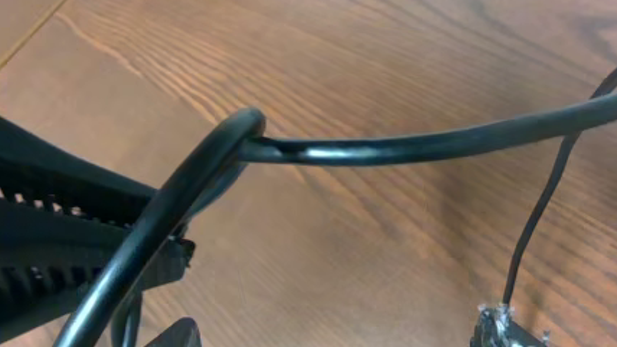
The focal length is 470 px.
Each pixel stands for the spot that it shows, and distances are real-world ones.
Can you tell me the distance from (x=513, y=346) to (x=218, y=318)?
0.356 m

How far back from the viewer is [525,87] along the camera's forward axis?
0.390 metres

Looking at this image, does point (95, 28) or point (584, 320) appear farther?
point (95, 28)

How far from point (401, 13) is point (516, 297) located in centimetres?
30.2

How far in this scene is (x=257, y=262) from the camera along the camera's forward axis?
0.411 meters

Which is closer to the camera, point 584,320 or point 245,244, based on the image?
point 584,320

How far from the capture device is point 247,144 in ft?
0.376

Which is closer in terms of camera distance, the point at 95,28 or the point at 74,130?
the point at 74,130

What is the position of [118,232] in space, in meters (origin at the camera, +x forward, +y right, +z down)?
(0.118, -0.047, 0.015)

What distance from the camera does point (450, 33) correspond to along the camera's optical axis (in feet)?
1.459

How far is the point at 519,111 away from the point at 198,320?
32.6 centimetres

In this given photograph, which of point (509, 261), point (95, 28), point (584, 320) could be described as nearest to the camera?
point (584, 320)

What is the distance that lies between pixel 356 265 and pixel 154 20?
45.6cm

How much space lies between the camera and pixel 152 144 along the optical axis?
0.531 metres

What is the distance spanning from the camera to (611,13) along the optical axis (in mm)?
390

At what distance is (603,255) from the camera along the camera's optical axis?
30.9 centimetres

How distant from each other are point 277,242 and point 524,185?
0.208m

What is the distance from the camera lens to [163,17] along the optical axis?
63.7 cm

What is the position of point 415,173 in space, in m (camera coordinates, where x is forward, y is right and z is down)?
(0.392, 0.091, 0.000)

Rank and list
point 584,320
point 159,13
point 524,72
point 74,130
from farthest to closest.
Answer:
point 159,13 → point 74,130 → point 524,72 → point 584,320

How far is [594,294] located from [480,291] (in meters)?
0.073

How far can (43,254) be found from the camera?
0.108 m

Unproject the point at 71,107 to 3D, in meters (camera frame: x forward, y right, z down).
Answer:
(0.624, -0.309, -0.086)
